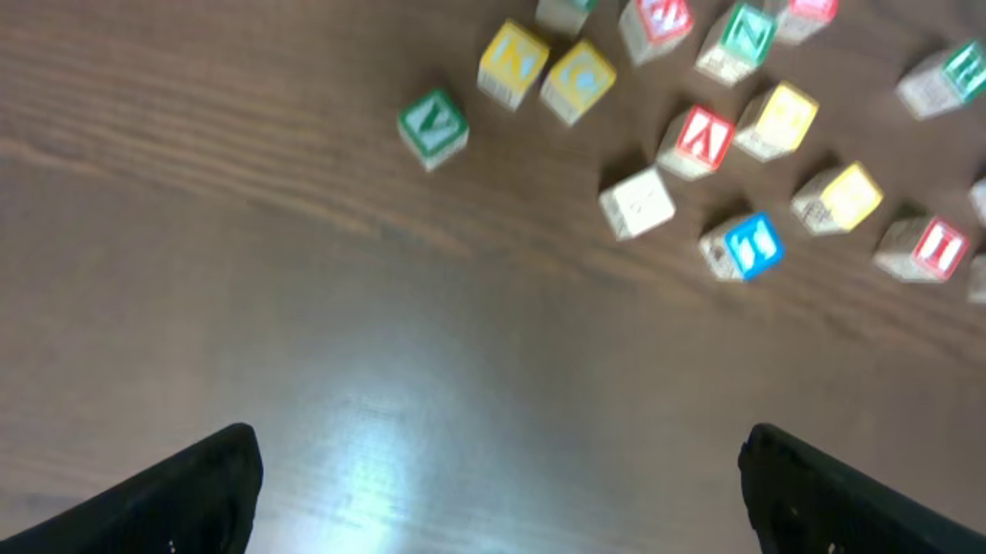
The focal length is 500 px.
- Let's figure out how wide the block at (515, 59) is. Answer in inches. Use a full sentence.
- Measured across, the block at (515, 59) comes to 1.3 inches.
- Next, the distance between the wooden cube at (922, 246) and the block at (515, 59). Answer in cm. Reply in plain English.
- Straight-line distance, the wooden cube at (922, 246) to the block at (515, 59): 27.7 centimeters.
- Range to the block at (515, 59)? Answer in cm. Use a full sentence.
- From where the picture was taken, the block at (515, 59) is about 28.3 centimeters away.
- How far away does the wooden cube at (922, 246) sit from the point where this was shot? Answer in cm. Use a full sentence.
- The wooden cube at (922, 246) is at a depth of 30.9 centimeters.
